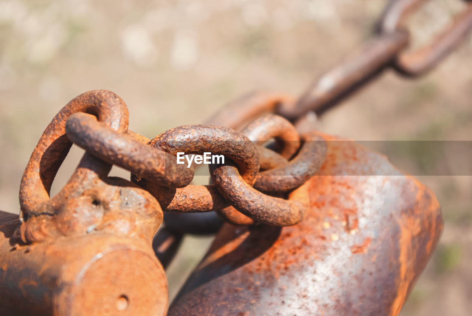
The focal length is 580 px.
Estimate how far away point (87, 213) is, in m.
0.211
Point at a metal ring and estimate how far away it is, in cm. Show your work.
Location: (61, 148)
Opposite edges: (20, 217), (112, 92)
Apparent span = sqrt((112 - 20)^2 + (217 - 92)^2) = 155 px
True span ≈ 6.0 cm
Depth = focal length * true span / apparent span = 580 * 6.0 / 155 = 22.5 cm
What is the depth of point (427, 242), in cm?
29.4
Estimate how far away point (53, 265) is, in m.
0.203
